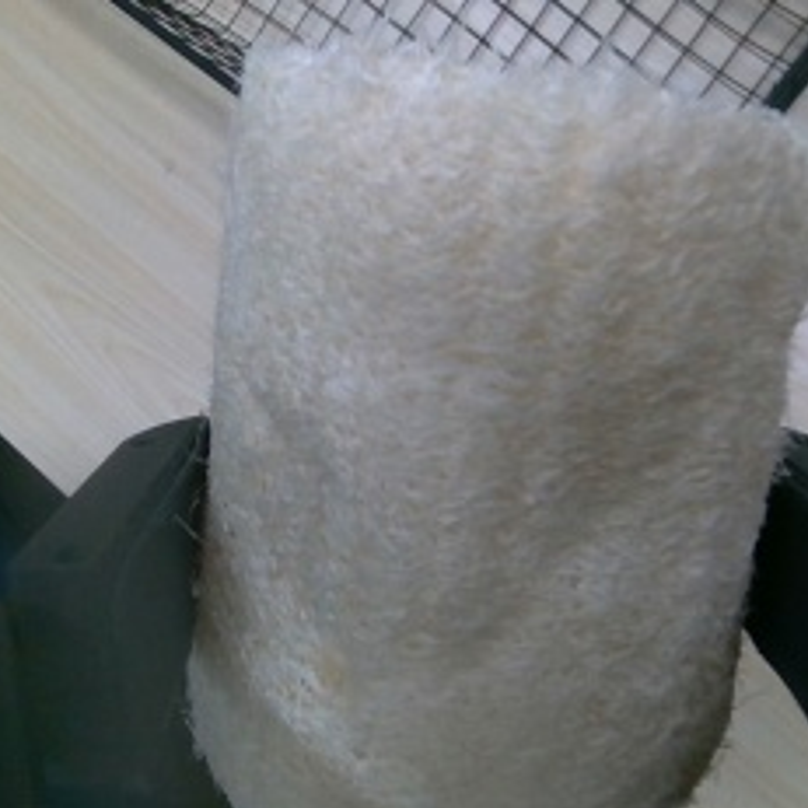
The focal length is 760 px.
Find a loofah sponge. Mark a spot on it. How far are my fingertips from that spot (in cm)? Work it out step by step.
Where the fingertips would meet: at (454, 463), depth ≈ 11.2 cm
Loofah sponge: at (526, 236), depth ≈ 5.7 cm
Ahead = object depth - fingertip depth = 5.7 - 11.2 = -5.5 cm
Right of the fingertips ≈ 0.1 cm
Down from the fingertips ≈ -2.0 cm
Straight-line distance = √(ahead² + right² + down²) = √((-5.5)² + 0.1² + (-2.0)²) = 5.9 cm
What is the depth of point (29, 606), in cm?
6.6
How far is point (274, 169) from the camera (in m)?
0.063
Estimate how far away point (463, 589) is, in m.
0.066
